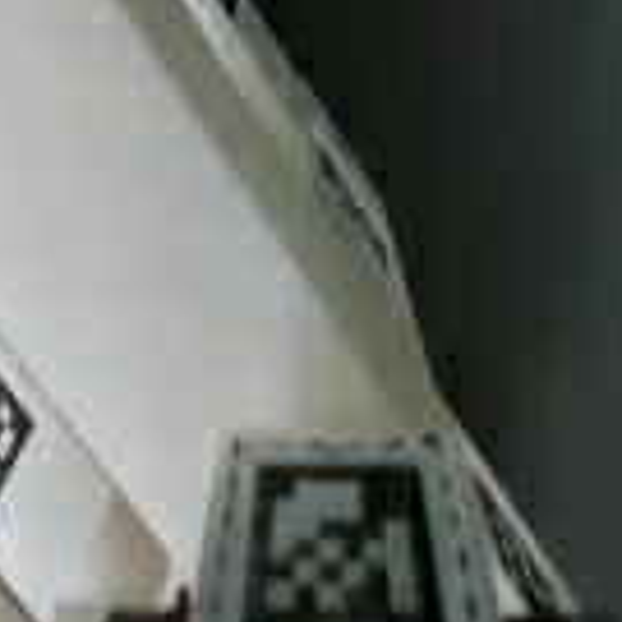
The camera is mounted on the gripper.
Answer this for the image: point (605, 264) closer to the camera than point (200, 191)?
a: No
b: Yes
a
How far back from the lens is the slab at (48, 135)?
a: 9 cm
b: 19 cm
a
Camera distance of point (131, 532)?
a: 36 cm
b: 9 cm
c: 18 cm
c
Point (435, 149) and point (181, 25): which of them is farther from the lens?
a: point (181, 25)
b: point (435, 149)
b
Kindly provide the distance between point (518, 172) and the slab at (48, 135).
a: 31 cm
b: 14 cm
b
Please estimate how far point (518, 476) lies from point (605, 264).
4 cm.
